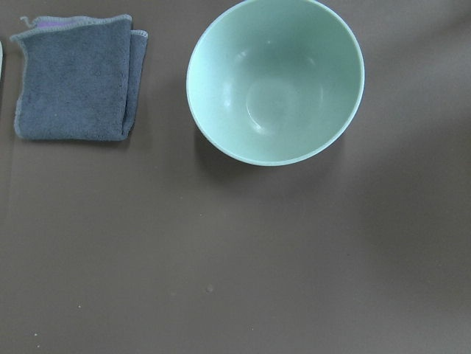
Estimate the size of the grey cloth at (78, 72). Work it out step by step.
Real size ≈ 12.9 cm
Edges: (78, 16), (80, 139)
Size in the image = √((80 − 78)² + (139 − 16)²) = 123 px
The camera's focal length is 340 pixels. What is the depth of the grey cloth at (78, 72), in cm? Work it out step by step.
Depth = focal length × real size ÷ size in the image = 340 × 12.9 ÷ 123 = 35.7 cm
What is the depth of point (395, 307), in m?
0.279
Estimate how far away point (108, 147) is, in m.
0.338
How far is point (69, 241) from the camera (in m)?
0.335
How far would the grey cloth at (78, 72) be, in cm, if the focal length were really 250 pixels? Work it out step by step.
Depth = focal length × real size ÷ size in the image = 250 × 12.9 ÷ 123 = 26.2 cm
